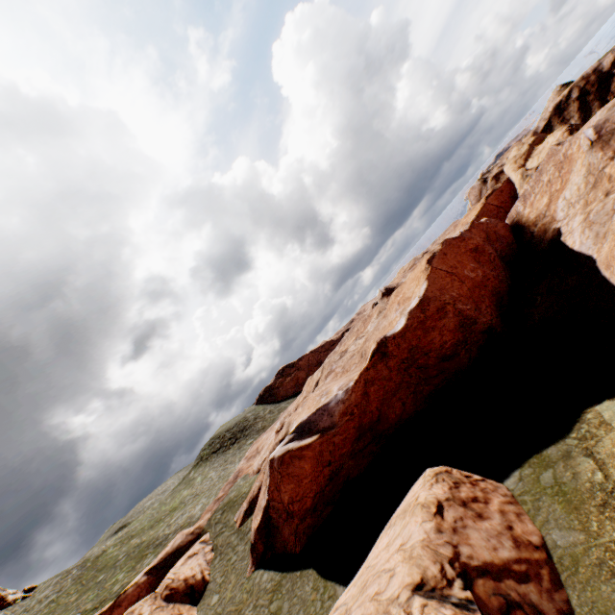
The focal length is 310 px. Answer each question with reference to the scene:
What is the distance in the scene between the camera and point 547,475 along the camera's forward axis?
13055 millimetres

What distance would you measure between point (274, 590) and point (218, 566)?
8.98 meters

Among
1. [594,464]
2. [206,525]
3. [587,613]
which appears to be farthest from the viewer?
[206,525]

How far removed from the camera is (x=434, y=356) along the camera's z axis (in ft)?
77.1

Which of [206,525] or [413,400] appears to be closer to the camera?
[413,400]

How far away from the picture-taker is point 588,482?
1169cm

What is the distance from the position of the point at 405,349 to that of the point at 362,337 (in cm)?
1050

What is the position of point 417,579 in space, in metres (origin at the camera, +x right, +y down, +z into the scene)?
(3.50, 8.67, 9.78)

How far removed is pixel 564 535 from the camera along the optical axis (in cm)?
1076

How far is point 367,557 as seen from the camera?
46.8 feet

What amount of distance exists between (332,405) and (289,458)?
4472 mm

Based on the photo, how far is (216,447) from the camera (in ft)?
193

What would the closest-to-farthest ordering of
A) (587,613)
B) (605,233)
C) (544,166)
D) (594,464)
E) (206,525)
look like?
(587,613) → (594,464) → (605,233) → (206,525) → (544,166)

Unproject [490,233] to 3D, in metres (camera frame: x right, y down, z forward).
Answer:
(20.87, -8.49, 35.06)

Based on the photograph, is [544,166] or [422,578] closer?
[422,578]

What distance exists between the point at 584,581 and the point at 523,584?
1762 mm

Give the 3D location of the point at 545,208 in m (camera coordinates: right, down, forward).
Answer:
(24.82, -10.38, 32.09)

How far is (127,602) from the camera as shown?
81.6 feet

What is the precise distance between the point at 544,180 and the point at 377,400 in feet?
102

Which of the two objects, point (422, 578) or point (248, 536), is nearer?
point (422, 578)

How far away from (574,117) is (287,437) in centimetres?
6420

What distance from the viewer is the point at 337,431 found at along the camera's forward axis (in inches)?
819

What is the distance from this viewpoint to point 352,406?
21.5 meters
